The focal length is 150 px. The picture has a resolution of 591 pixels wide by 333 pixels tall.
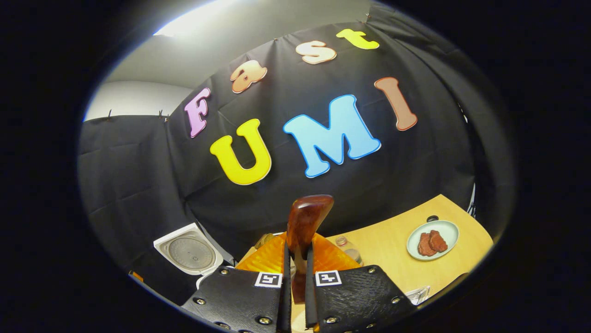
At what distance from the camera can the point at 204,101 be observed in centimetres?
79.6

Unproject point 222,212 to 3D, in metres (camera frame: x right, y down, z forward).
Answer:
(-0.479, 0.329, 0.851)

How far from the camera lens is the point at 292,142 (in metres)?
0.683

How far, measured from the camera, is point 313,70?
59.6 cm

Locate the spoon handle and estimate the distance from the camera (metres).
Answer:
(307,217), 0.087 metres

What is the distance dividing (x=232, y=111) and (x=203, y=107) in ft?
1.006

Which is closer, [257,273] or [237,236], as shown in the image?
[257,273]

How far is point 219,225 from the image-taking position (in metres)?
0.884

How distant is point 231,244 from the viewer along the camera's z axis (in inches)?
35.86

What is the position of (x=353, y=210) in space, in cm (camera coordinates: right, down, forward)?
(29.3, 23.6, 67.0)

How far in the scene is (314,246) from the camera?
0.340ft

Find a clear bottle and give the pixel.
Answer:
(348, 249)

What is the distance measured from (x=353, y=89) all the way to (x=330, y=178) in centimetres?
49.4

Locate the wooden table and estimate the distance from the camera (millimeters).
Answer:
(392,236), 445 millimeters

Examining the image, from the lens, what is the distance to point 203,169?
0.832 m

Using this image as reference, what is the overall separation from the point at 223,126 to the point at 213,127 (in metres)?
0.091

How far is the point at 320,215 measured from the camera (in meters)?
0.088

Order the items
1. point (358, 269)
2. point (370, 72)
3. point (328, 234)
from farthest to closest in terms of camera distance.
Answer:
point (328, 234)
point (370, 72)
point (358, 269)

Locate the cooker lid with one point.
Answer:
(189, 252)

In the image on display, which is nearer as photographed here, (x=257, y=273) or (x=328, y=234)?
(x=257, y=273)

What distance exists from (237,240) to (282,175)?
667mm
